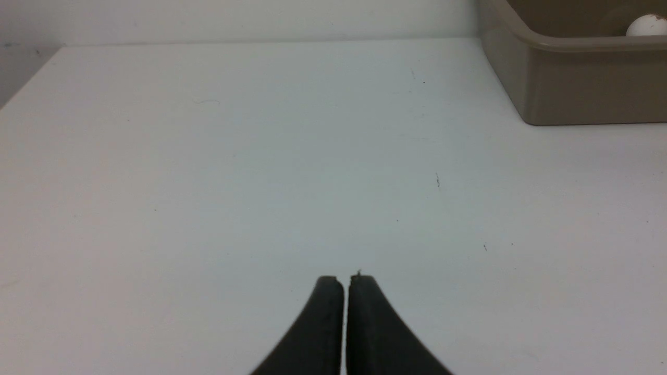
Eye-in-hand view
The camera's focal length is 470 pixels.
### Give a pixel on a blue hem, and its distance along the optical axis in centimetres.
There isn't a blue hem in this view.

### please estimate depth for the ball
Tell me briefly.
The camera depth at the ball is 48.5 centimetres.

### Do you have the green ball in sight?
No.

